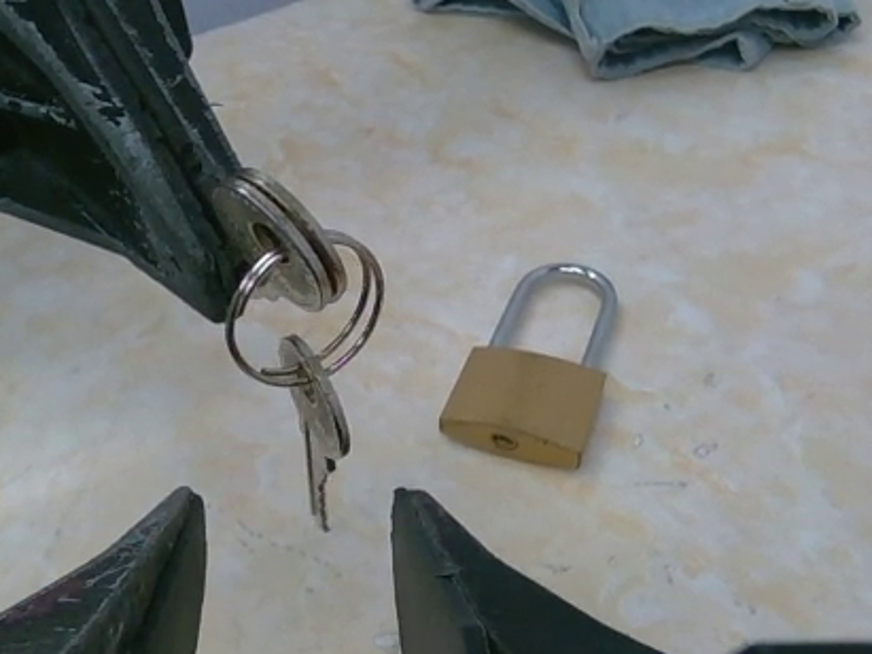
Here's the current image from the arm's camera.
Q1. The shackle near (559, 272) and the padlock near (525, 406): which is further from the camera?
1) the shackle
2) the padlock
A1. 1

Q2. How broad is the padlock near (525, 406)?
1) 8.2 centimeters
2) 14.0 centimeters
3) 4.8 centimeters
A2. 3

